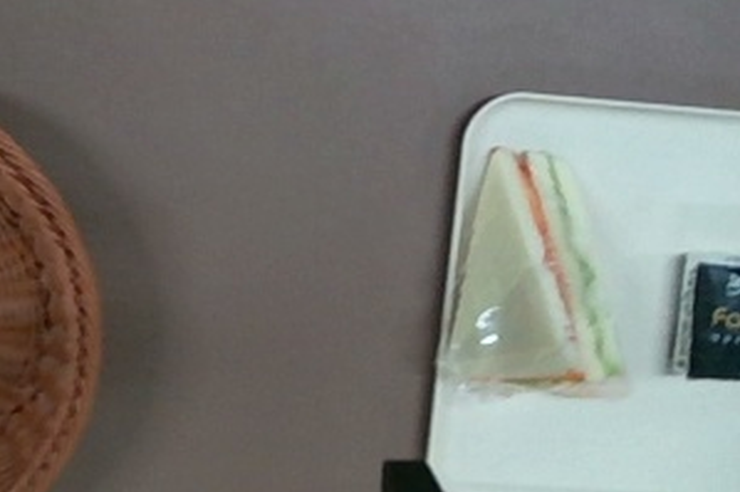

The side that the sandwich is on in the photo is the right.
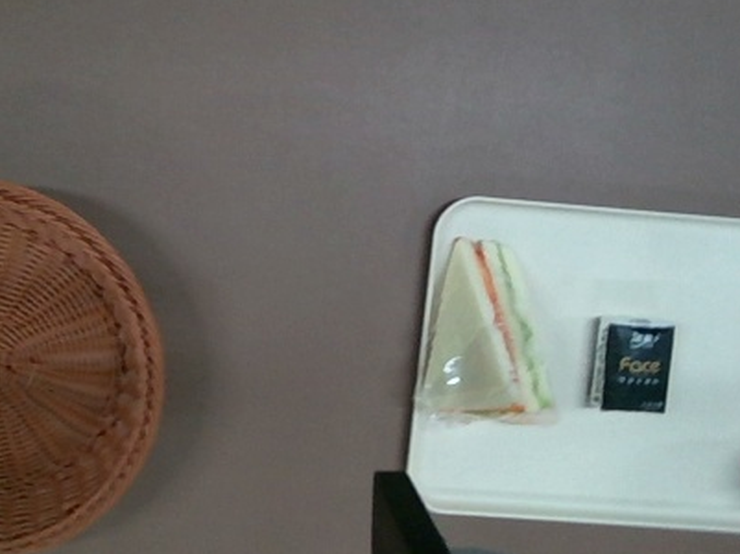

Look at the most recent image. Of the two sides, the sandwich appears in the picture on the right.
